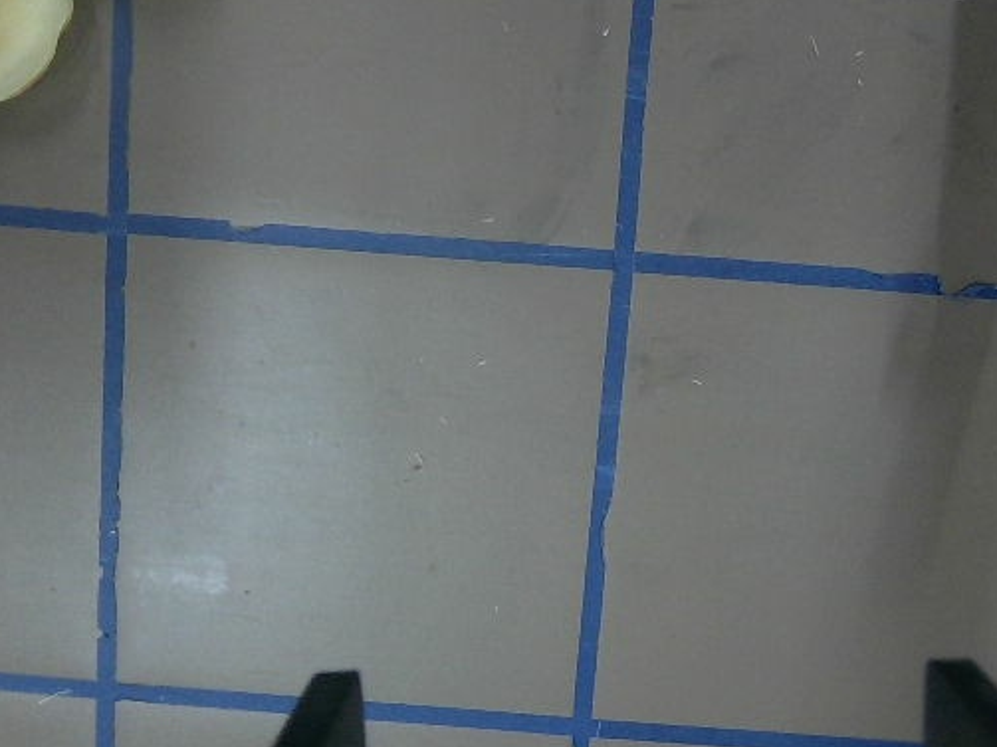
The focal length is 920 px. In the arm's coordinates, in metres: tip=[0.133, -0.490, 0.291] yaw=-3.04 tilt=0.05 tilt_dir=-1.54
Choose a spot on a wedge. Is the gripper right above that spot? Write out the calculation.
Wedge: pixel (0, 16)
Spot straight below the gripper: (597, 442)
Offset right in the image: about -0.258 m
Offset up in the image: about 0.199 m
Image right, in the arm's axes = (cos(yaw), sin(yaw)) = (cos(-3.04), sin(-3.04)) = (-0.995, -0.101)
Image up, in the arm's axes = (-sin(yaw), cos(yaw)) = (0.101, -0.995)
Move = offset right * image right + offset up * image up = -0.258 * (-0.995, -0.101) + 0.199 * (0.101, -0.995) = (0.277, -0.172) m
New position = tip + move = (0.133, -0.490) + (0.277, -0.172) = (0.410, -0.662) m
Length of the move = sqrt(0.277^2 + (-0.172)^2) = 0.326 m
Lined up (within 0.02 m)? 0.326 >= 0.02, so no
